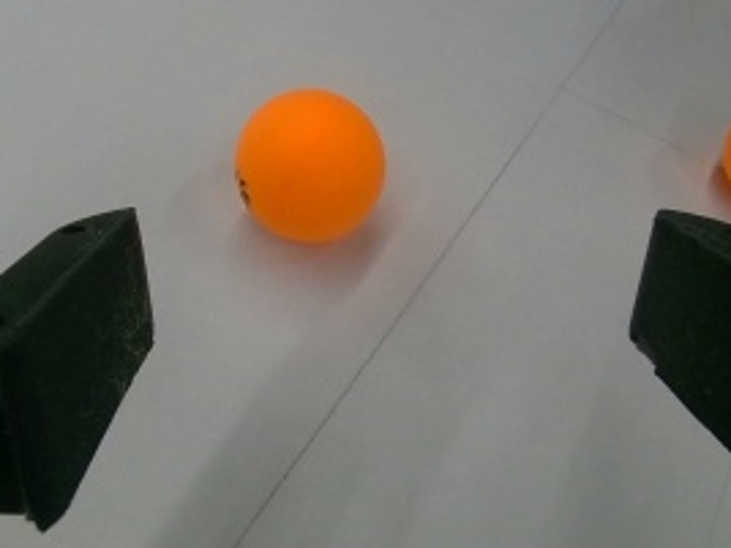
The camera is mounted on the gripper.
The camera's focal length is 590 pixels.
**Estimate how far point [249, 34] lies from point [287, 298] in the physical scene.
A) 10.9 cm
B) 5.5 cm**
A)

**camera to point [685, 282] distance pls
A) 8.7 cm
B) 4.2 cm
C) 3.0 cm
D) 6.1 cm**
A)

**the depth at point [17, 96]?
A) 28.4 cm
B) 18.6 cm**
B)

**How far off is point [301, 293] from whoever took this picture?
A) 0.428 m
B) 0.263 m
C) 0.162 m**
C)

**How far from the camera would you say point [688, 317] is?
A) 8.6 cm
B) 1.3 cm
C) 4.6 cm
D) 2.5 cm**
A)

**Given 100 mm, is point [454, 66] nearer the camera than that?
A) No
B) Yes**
A)

